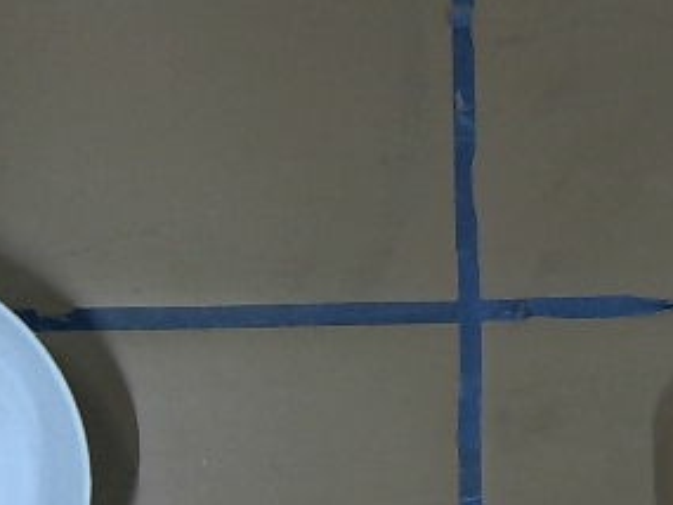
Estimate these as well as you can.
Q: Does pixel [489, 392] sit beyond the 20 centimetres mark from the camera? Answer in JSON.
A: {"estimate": true}
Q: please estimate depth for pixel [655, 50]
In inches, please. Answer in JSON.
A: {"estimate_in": 19.0}
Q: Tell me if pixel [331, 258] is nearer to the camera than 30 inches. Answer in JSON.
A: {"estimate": true}
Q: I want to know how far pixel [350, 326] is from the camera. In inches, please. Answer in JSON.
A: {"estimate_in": 19.4}
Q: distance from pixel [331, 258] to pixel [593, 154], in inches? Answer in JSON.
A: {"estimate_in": 5.0}
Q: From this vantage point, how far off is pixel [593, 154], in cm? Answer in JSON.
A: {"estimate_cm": 48.5}
